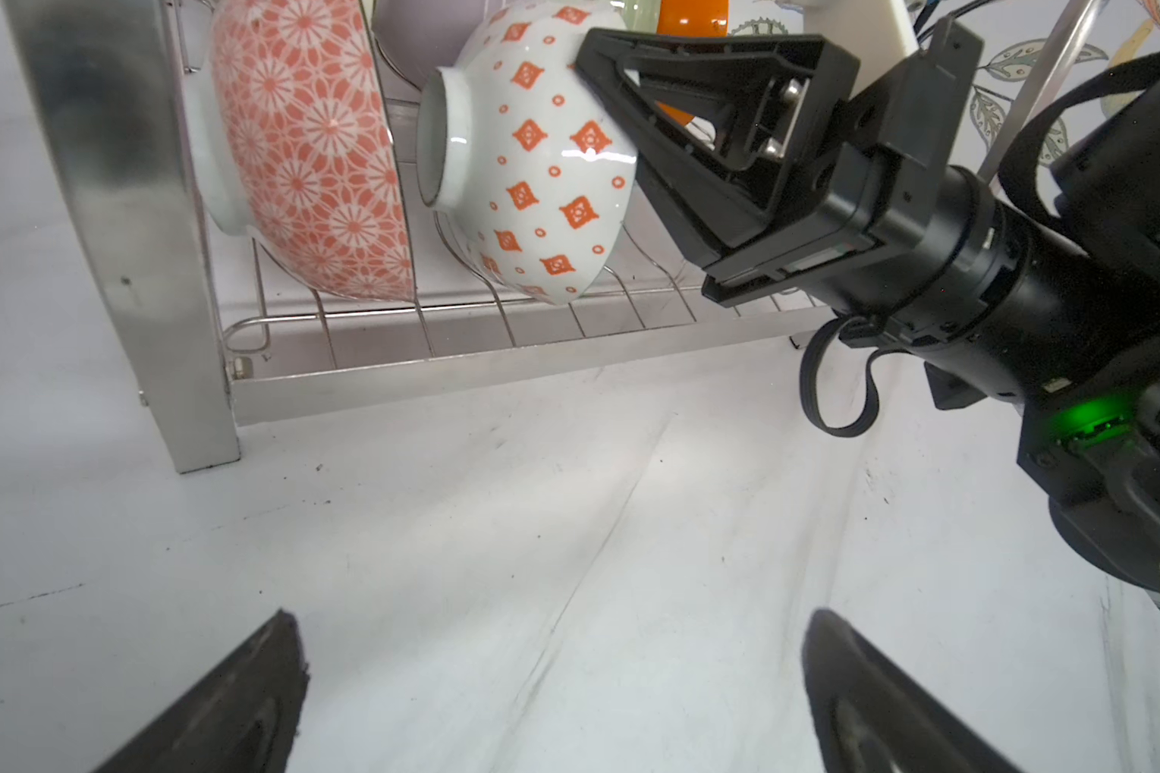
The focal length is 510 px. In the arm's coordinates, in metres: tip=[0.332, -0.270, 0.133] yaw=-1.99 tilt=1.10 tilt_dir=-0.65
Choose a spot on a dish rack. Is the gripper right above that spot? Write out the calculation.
Dish rack: pixel (95, 147)
Going straight down, the gripper lands at: (411, 684)
Gap right in the image ~ -0.093 m
Gap up in the image ~ 0.068 m
Image right, in the arm's axes = (cos(yaw), sin(yaw)) = (cos(-1.99), sin(-1.99)) = (-0.407, -0.913)
Image up, in the arm's axes = (-sin(yaw), cos(yaw)) = (0.913, -0.407)
Move = gap right * image right + gap up * image up = -0.093 * (-0.407, -0.913) + 0.068 * (0.913, -0.407) = (0.100, 0.057) m
Goal = tip + move = (0.332, -0.270) + (0.100, 0.057) = (0.432, -0.213) m
Distance to move = sqrt(0.100**2 + 0.057**2) = 0.115 m
Lined up (within 0.02 m)? 0.115 >= 0.02, so no
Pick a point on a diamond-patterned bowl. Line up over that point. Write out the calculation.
Diamond-patterned bowl: pixel (529, 171)
Going straight down, the gripper lands at: (411, 684)
Gap right in the image ~ -0.002 m
Gap up in the image ~ 0.138 m
Image right, in the arm's axes = (cos(yaw), sin(yaw)) = (cos(-1.99), sin(-1.99)) = (-0.407, -0.913)
Image up, in the arm's axes = (-sin(yaw), cos(yaw)) = (0.913, -0.407)
Move = gap right * image right + gap up * image up = -0.002 * (-0.407, -0.913) + 0.138 * (0.913, -0.407) = (0.127, -0.054) m
Goal = tip + move = (0.332, -0.270) + (0.127, -0.054) = (0.459, -0.324) m
Distance to move = sqrt(0.127**2 + (-0.054)**2) = 0.138 m
Lined up to begin with (within 0.02 m)? 0.138 >= 0.02, so no
